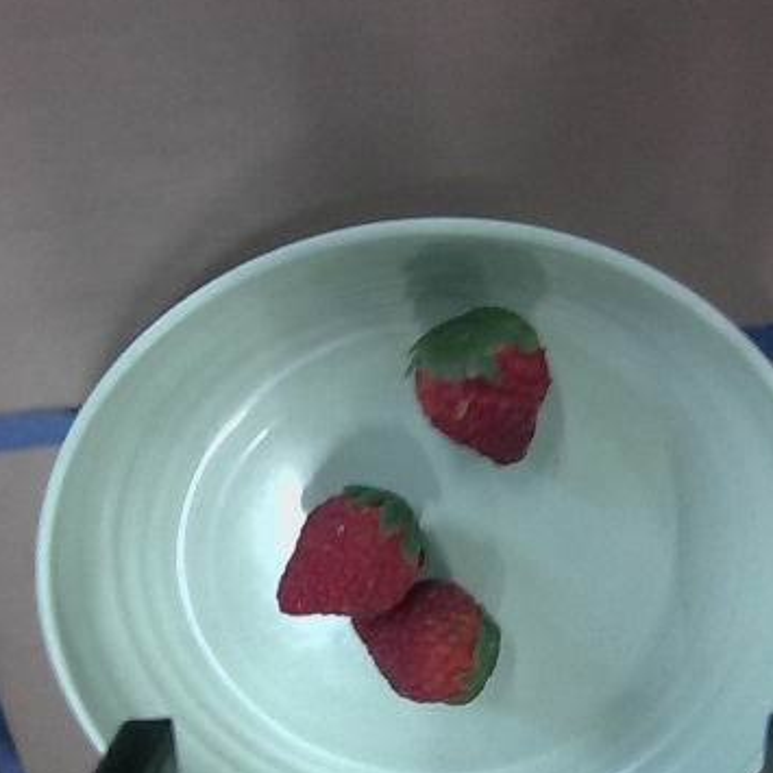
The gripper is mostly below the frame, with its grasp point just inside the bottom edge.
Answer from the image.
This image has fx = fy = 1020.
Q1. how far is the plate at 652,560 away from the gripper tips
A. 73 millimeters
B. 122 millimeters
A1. B. 122 millimeters

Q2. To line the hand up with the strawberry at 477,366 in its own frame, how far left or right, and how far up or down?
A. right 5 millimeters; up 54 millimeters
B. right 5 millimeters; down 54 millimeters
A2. A. right 5 millimeters; up 54 millimeters

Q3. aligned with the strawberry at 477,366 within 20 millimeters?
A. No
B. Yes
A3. A. No

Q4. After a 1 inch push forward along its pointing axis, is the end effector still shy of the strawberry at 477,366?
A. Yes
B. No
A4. A. Yes

